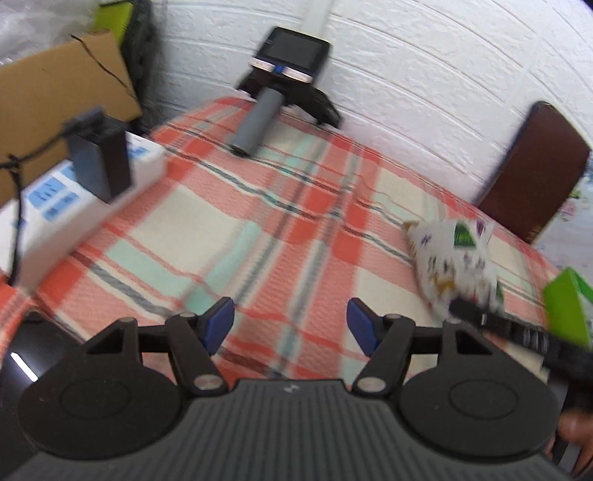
The camera sees the small screen at pixel (281, 93) at a depth of 308 mm.
The camera sees the black adapter at pixel (85, 178) at a depth of 162 mm.
The camera sees the cloth at pixel (259, 222) at a depth of 247 mm.
The camera sees the spot at (367, 186) at a depth of 324 mm.
The camera sees the spot at (428, 214) at a depth of 335 mm.
The camera sees the spot at (366, 224) at a depth of 276 mm.
